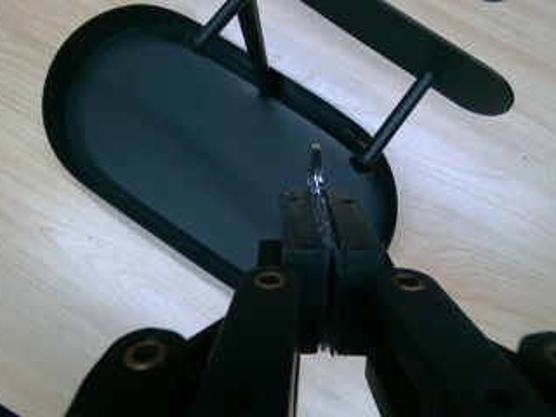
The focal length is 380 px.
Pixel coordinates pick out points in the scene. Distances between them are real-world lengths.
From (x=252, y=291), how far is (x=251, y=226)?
23.9 cm

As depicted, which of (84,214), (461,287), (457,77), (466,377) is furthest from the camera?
(84,214)

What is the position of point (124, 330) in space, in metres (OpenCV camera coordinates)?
(-0.126, 0.100, 0.310)

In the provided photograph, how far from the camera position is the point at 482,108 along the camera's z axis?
0.120 m

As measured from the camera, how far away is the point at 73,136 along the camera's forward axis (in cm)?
32.3

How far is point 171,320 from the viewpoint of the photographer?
12.14 inches

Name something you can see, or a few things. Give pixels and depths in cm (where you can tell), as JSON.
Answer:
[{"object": "peg", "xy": [402, 117], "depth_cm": 11.7}, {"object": "ring", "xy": [315, 174]}, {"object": "tray", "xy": [56, 96], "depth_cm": 31.5}]

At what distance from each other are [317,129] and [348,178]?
47 mm

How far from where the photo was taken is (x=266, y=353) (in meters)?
0.055

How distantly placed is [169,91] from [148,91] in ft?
0.059

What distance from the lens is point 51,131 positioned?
31.5 centimetres

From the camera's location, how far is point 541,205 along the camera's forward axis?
11.68 inches

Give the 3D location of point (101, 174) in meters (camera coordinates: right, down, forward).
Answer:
(-0.148, -0.028, 0.319)

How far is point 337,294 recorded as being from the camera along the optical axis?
0.081 metres

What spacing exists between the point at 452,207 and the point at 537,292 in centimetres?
9.4

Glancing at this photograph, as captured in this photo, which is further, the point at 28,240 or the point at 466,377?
the point at 28,240

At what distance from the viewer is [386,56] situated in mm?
130

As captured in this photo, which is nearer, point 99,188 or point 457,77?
point 457,77
